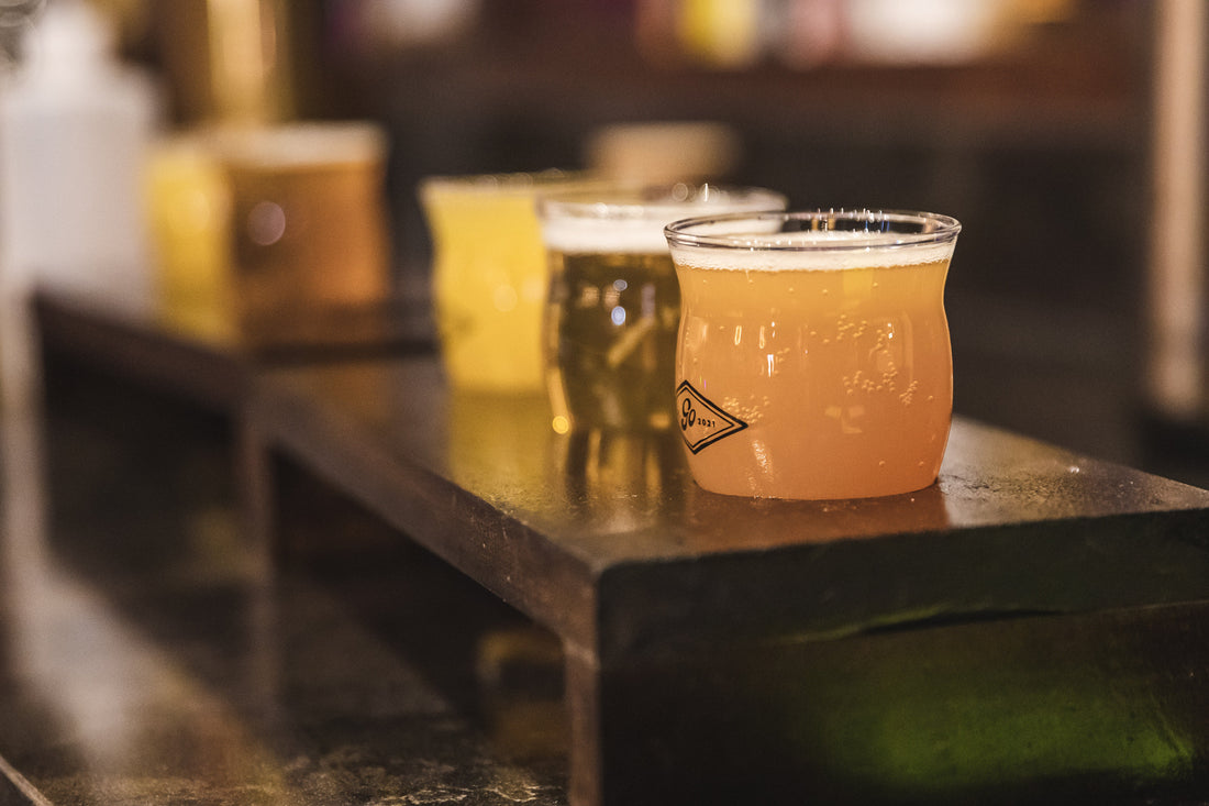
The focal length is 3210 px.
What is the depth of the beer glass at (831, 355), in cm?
83.2
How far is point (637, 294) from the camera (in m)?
0.919
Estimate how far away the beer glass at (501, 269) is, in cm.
101.3
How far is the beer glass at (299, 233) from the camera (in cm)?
127.6
